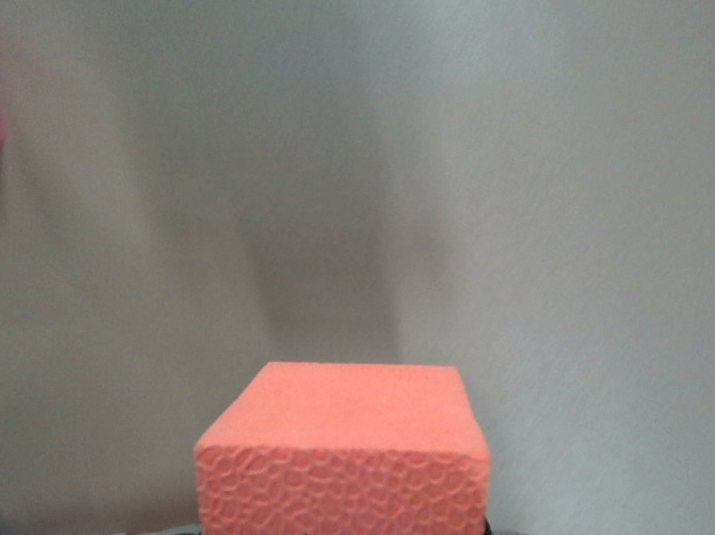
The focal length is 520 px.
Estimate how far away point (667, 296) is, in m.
0.25
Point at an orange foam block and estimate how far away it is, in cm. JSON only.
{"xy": [341, 471], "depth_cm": 10.3}
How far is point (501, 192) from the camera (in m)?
0.25
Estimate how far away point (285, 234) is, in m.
0.26
